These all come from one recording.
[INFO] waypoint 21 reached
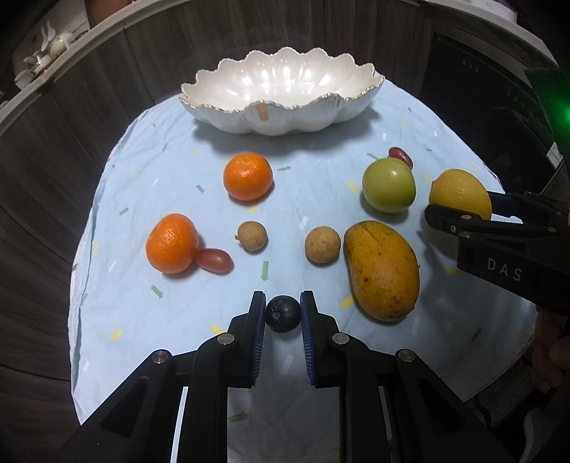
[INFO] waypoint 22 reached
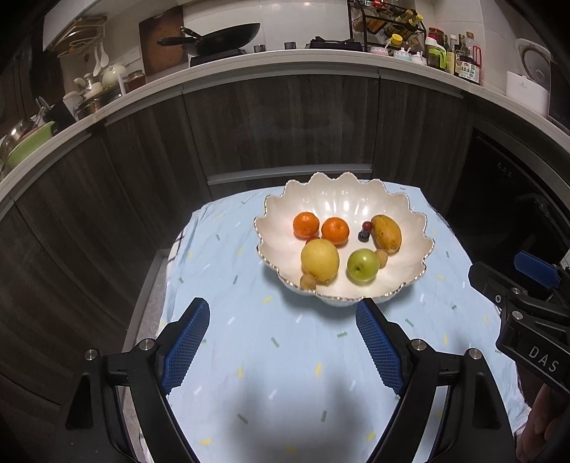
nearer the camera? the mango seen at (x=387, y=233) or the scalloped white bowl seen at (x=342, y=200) mango
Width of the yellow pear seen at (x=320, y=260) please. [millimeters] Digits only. 60
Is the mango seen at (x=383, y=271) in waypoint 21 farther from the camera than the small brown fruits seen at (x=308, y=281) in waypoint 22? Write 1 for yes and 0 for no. 0
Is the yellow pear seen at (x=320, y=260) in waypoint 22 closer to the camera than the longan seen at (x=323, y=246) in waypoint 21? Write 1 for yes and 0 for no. 0
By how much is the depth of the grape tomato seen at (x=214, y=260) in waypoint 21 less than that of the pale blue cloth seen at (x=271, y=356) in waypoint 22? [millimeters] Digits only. 95
